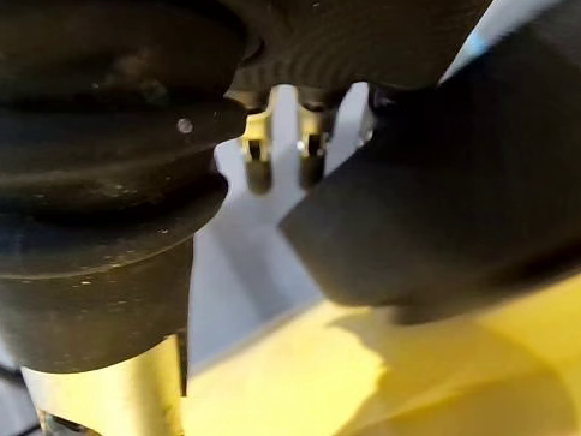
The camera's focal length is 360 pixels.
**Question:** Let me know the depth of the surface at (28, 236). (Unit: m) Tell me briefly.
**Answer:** Seen from the camera, the surface at (28, 236) lies at a depth of 0.058 m.

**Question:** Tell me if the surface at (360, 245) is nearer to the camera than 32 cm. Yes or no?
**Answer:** yes

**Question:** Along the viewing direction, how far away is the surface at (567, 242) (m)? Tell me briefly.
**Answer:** The camera sees the surface at (567, 242) at a depth of 0.089 m.

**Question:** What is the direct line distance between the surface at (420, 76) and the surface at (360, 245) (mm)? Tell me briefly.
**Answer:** The surface at (420, 76) and the surface at (360, 245) are 62 mm apart.

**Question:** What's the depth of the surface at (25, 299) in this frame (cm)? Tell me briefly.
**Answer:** The surface at (25, 299) is at a depth of 6.9 cm.

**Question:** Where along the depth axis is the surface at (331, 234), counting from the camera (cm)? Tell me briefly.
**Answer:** The distance between the lens and the surface at (331, 234) is 14.9 cm.

